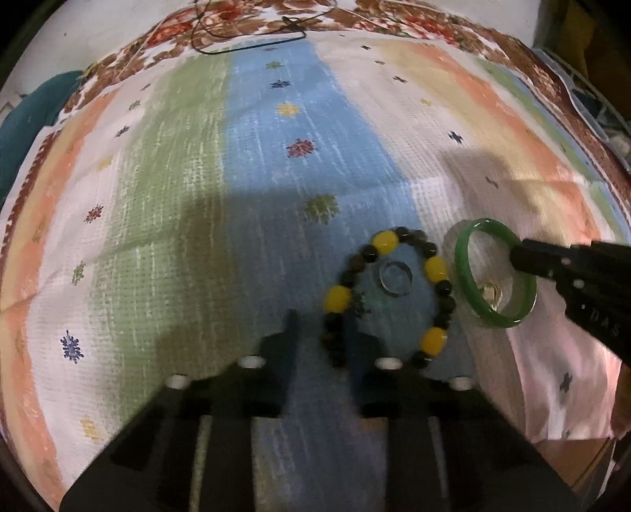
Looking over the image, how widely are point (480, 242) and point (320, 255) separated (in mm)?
105

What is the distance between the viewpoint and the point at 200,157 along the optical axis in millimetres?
158

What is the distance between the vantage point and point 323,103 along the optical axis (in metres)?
0.188

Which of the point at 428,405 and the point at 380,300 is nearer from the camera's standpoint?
the point at 428,405

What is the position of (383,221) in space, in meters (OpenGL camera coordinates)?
(0.037, 0.023, -0.137)

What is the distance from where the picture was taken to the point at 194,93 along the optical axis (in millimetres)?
201

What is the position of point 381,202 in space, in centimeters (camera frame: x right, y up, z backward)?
(3.8, 3.5, -14.2)

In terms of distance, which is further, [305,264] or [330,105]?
[330,105]

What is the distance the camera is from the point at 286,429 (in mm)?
93

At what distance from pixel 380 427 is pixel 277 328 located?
7.2 cm

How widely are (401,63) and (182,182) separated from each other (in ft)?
1.081

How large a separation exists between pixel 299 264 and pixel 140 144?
203mm

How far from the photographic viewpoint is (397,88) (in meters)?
0.209

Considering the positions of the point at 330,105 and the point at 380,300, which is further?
the point at 330,105

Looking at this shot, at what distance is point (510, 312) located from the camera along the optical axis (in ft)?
0.376

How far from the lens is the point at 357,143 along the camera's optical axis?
164 millimetres

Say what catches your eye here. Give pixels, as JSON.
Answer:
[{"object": "bangle", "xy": [494, 271]}, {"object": "ring", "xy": [396, 277]}]

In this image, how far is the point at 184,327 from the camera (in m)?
0.110
